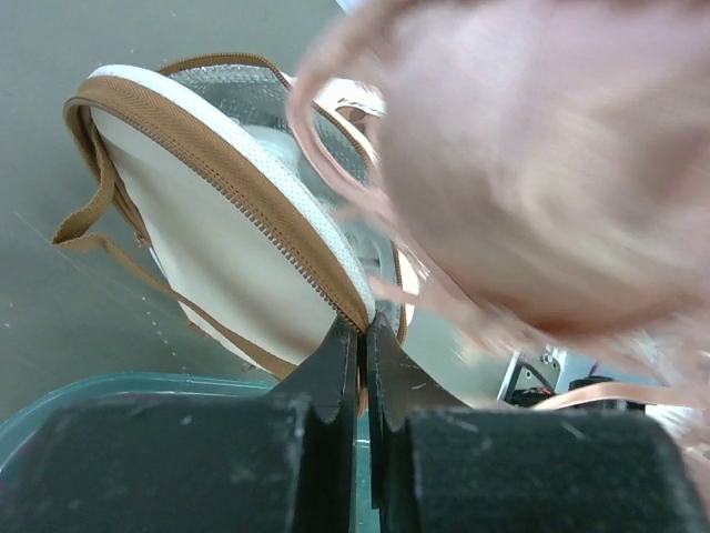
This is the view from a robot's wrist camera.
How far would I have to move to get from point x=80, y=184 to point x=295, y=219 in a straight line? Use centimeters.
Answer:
29.2 centimeters
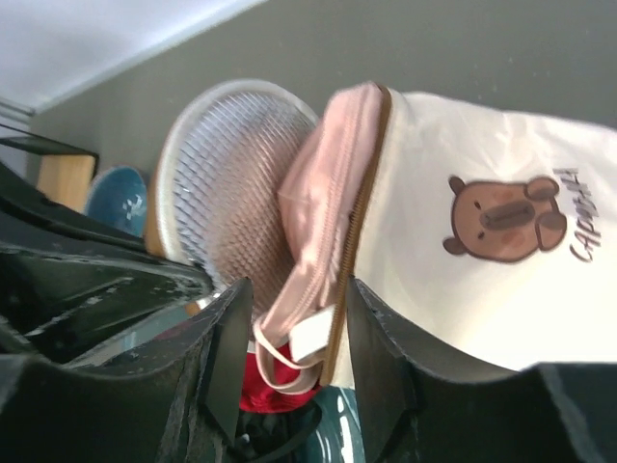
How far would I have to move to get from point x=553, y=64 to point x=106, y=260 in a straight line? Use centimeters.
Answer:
37.9 centimeters
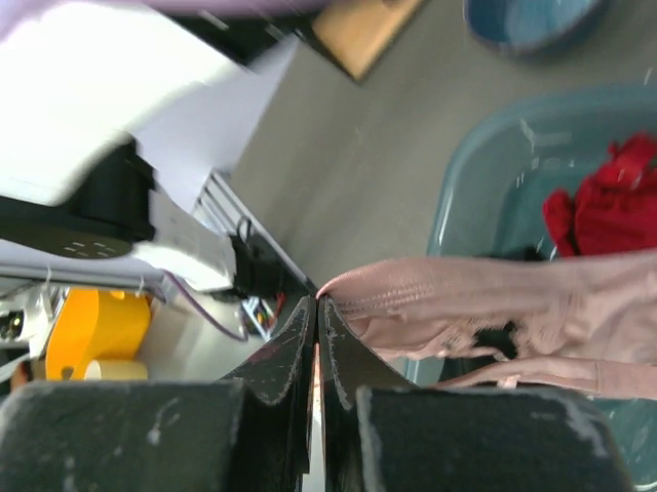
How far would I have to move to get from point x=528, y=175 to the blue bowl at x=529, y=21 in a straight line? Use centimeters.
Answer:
17.5 centimeters
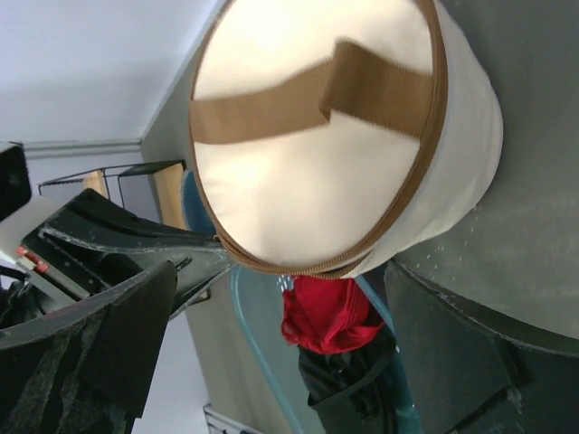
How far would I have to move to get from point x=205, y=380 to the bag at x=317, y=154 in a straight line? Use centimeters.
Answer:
86.9 centimeters
